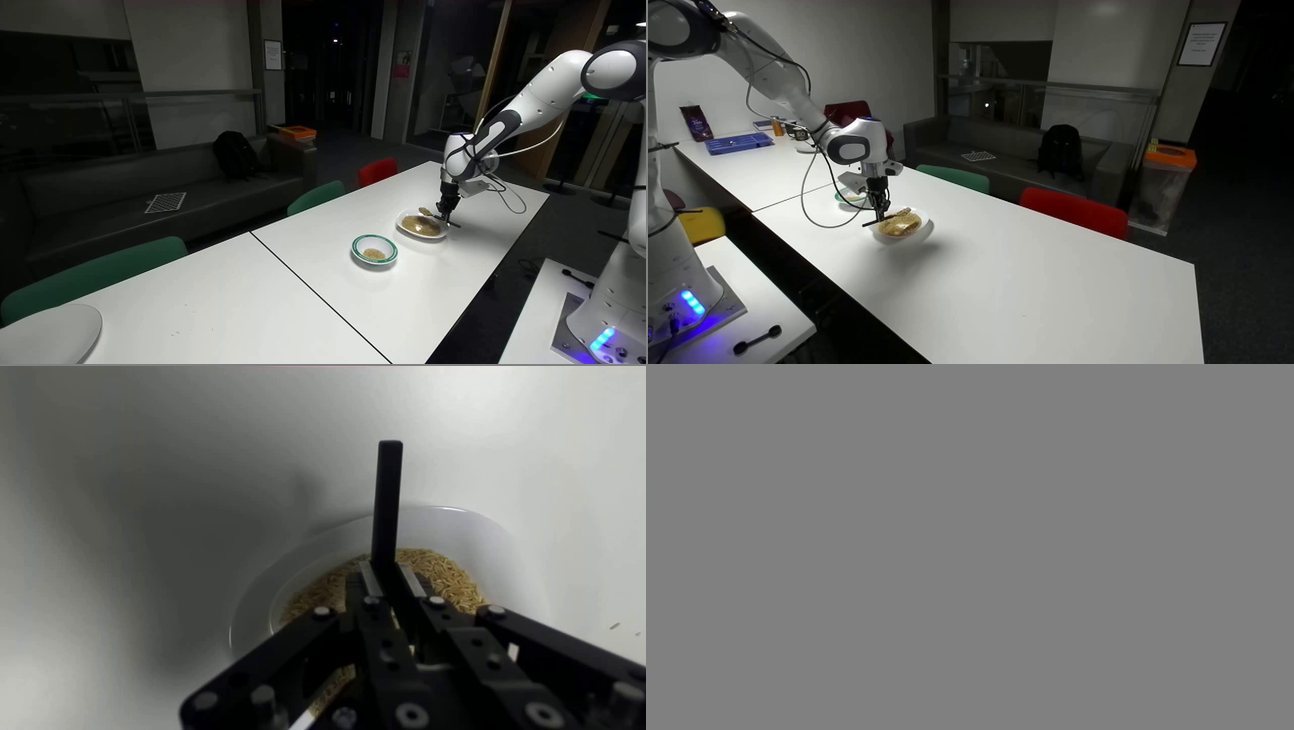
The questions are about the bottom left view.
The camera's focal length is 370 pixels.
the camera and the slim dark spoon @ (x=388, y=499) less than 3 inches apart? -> no
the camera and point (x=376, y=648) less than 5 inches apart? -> yes
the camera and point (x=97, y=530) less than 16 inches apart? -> yes
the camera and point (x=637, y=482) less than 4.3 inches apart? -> no
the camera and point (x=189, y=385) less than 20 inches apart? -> yes
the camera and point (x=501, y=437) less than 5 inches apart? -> no
